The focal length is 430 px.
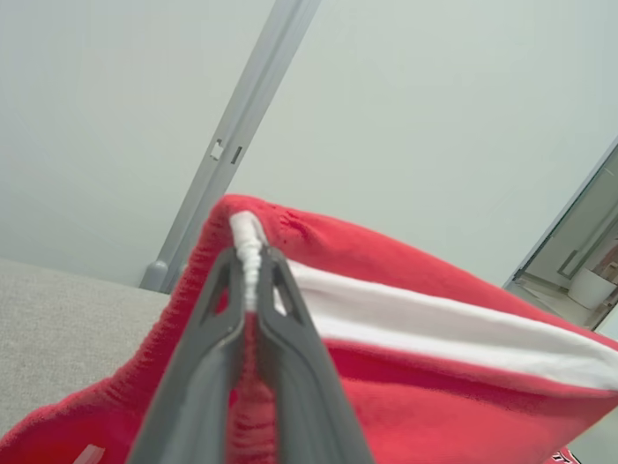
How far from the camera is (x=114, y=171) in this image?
0.649 m

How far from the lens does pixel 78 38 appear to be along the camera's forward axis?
1.781 feet

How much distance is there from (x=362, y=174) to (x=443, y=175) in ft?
0.692

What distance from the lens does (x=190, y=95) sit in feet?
2.150

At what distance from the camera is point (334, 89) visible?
2.552 feet

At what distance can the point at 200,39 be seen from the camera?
62.4 centimetres

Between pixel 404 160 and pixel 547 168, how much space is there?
1.447 feet

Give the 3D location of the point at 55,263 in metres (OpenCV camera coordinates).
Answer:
(-0.425, 0.053, 0.669)

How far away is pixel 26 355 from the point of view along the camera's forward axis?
273mm

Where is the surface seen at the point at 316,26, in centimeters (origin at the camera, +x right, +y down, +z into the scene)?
(1.1, -33.2, 70.7)

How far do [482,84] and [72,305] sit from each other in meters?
0.875

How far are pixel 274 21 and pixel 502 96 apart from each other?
1.780 ft

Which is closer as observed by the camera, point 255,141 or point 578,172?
point 255,141

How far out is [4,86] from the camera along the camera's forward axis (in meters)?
0.521

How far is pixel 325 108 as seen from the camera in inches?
31.08

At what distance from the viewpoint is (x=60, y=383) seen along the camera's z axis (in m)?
0.271

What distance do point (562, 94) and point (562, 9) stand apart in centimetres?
19.3

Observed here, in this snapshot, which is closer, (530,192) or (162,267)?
(162,267)

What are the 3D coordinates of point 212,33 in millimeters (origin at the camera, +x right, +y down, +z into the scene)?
(-142, -298, 630)

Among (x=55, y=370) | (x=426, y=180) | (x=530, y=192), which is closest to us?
(x=55, y=370)

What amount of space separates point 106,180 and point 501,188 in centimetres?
90.2

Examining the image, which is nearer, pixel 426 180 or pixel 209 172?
pixel 209 172

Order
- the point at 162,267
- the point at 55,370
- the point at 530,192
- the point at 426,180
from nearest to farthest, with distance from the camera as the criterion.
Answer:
the point at 55,370 < the point at 162,267 < the point at 426,180 < the point at 530,192
